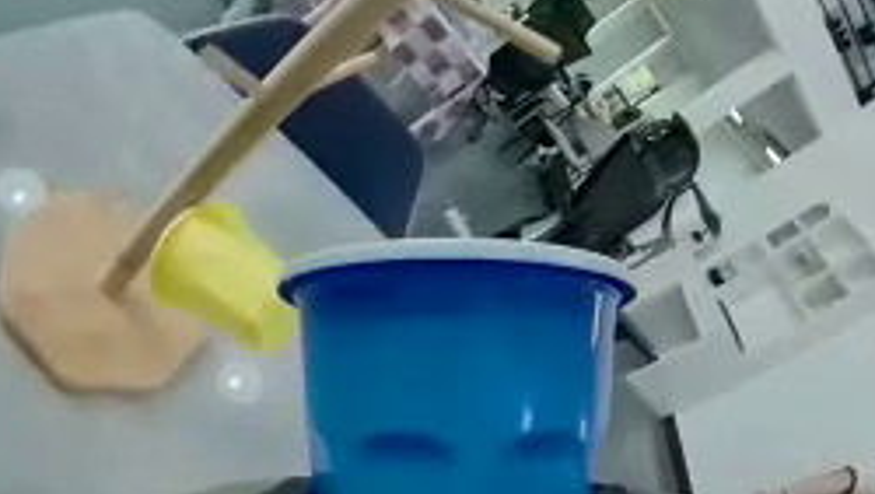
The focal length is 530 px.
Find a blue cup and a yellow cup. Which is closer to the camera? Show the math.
Blue cup: pixel (453, 362), depth ≈ 8.1 cm
Yellow cup: pixel (215, 268), depth ≈ 28.0 cm
Depths: 8.1 < 28.0
Closer: blue cup
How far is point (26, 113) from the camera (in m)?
0.352
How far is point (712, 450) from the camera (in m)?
3.204
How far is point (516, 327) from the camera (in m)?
0.082
